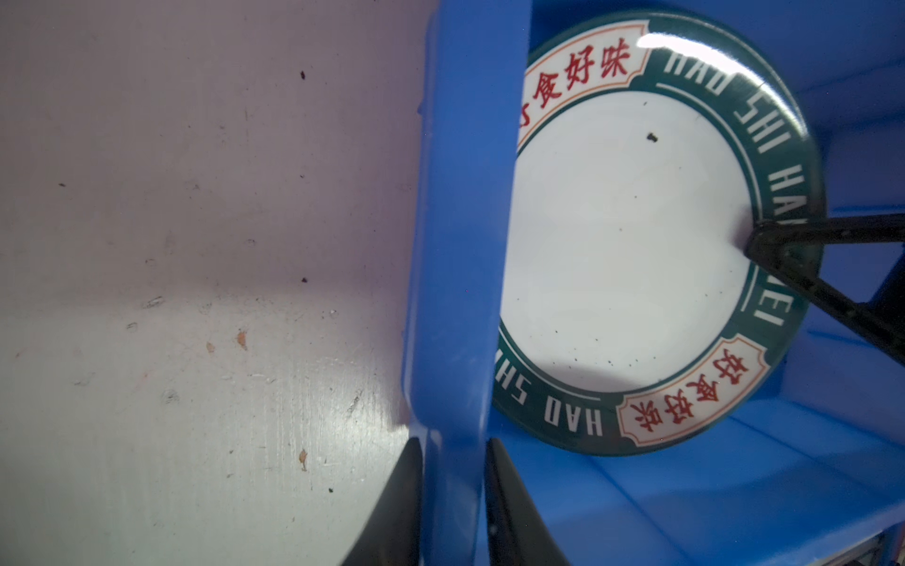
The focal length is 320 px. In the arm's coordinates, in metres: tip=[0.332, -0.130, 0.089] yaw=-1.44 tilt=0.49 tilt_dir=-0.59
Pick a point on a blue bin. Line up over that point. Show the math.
Blue bin: pixel (784, 500)
Going straight down, the gripper lands at: (452, 461)
Offset right in the picture ≈ 0.165 m
Offset up in the picture ≈ -0.054 m
Picture right, in the arm's axes = (cos(yaw), sin(yaw)) = (cos(-1.44), sin(-1.44)) = (0.130, -0.991)
Picture up, in the arm's axes = (-sin(yaw), cos(yaw)) = (0.991, 0.130)
Move = offset right × picture right + offset up × picture up = 0.165 × (0.130, -0.991) + (-0.054) × (0.991, 0.130) = (-0.032, -0.171) m
Target = tip + move = (0.332, -0.130) + (-0.032, -0.171) = (0.300, -0.301) m
Length of the move = √((-0.032)² + (-0.171)²) = 0.174 m
Lined up to begin with (within 0.02 m)? 0.174 ≥ 0.02, so no
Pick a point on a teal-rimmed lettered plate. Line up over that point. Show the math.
Teal-rimmed lettered plate: pixel (667, 148)
Going straight down, the gripper lands at: (452, 461)
Offset right in the picture ≈ 0.126 m
Offset up in the picture ≈ 0.104 m
Picture right, in the arm's axes = (cos(yaw), sin(yaw)) = (cos(-1.44), sin(-1.44)) = (0.130, -0.991)
Picture up, in the arm's axes = (-sin(yaw), cos(yaw)) = (0.991, 0.130)
Move = offset right × picture right + offset up × picture up = 0.126 × (0.130, -0.991) + 0.104 × (0.991, 0.130) = (0.119, -0.111) m
Target = tip + move = (0.332, -0.130) + (0.119, -0.111) = (0.451, -0.241) m
Length of the move = √(0.119² + (-0.111)²) = 0.163 m
Lined up to begin with (within 0.02 m)? 0.163 ≥ 0.02, so no
